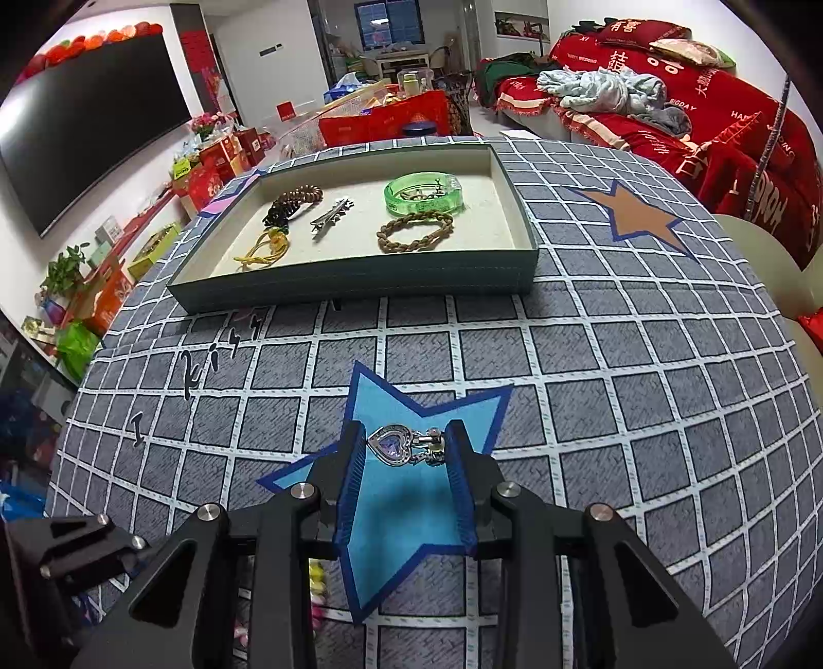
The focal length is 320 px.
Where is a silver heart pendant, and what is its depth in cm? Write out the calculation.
Pixel: (390, 442)
Edges: (389, 424), (389, 465)
Span in pixels = 465 - 424 = 41 px
True span ≈ 1.7 cm
Depth = focal length · true span / span in pixels = 320 · 1.7 / 41 = 13.3 cm
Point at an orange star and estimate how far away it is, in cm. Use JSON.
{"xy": [632, 217], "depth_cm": 24.0}
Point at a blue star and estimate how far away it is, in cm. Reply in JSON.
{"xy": [404, 516], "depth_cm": 12.8}
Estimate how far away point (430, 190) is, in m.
0.285
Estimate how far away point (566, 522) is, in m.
0.067
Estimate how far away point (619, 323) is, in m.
0.170
